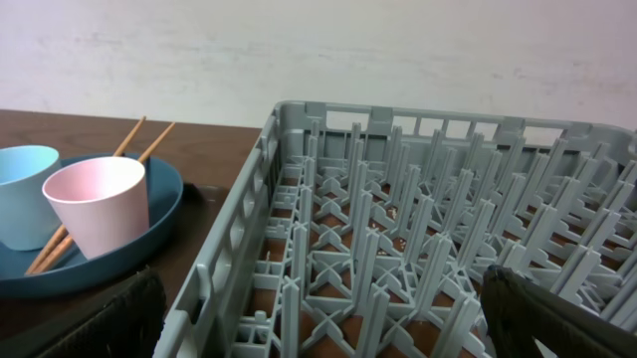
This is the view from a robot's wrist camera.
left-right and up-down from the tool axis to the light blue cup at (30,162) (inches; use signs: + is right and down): [-11.1, 1.8]
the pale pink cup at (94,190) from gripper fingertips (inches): 11.6
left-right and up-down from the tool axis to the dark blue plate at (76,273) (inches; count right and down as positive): [-7.4, 4.0]
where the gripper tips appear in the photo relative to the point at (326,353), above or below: above
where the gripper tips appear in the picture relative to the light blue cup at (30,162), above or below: below
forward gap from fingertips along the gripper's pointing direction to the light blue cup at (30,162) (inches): 8.5
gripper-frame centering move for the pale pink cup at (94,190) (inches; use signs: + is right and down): [-8.3, 2.6]
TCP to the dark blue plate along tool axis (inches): 4.8
